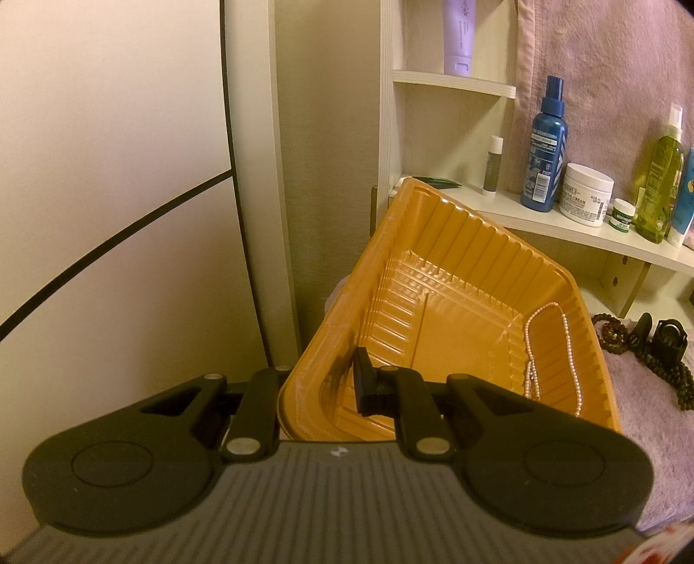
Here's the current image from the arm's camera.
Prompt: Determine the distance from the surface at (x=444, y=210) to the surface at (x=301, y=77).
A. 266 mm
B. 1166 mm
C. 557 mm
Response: A

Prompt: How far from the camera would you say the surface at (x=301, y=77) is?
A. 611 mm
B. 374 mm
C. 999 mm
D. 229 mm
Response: B

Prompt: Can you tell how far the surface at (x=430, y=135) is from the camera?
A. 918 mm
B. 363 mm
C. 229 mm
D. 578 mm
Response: B

